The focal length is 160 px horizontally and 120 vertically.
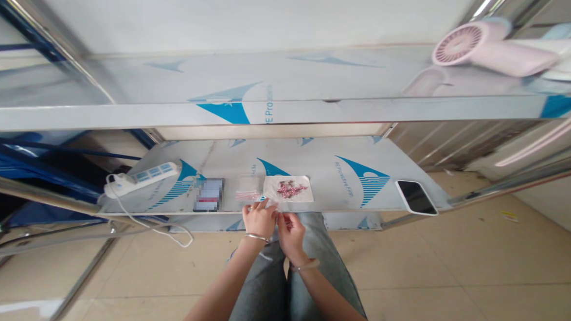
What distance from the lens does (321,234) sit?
455 mm

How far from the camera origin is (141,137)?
70.5 cm

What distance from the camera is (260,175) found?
2.002 feet

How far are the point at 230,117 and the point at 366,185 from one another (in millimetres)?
583

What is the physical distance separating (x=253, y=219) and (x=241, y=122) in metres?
0.300

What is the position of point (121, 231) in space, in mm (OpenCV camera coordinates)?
(-944, 548, 807)

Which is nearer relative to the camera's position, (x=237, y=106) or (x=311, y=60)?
(x=237, y=106)

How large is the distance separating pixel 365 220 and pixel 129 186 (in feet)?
3.648

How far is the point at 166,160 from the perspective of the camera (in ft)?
2.138

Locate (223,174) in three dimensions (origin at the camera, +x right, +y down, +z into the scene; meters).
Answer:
(-0.253, 0.074, 0.611)

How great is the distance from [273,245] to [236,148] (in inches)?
21.47

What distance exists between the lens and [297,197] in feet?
1.790

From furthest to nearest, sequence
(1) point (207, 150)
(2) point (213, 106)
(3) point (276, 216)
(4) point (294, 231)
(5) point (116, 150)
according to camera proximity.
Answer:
(5) point (116, 150) → (1) point (207, 150) → (3) point (276, 216) → (4) point (294, 231) → (2) point (213, 106)

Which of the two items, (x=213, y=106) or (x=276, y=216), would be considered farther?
(x=276, y=216)

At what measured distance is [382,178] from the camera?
615mm

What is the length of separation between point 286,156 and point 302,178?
0.554 ft

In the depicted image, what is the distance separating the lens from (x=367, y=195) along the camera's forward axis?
557mm

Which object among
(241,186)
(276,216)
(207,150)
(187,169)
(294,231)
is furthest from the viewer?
(207,150)

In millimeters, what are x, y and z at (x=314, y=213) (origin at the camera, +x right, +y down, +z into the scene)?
(91, 227, 508)

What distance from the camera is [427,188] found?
1.882ft

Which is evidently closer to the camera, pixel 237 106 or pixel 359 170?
pixel 237 106

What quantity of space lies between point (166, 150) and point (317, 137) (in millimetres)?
759

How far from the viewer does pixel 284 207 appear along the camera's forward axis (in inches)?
20.25
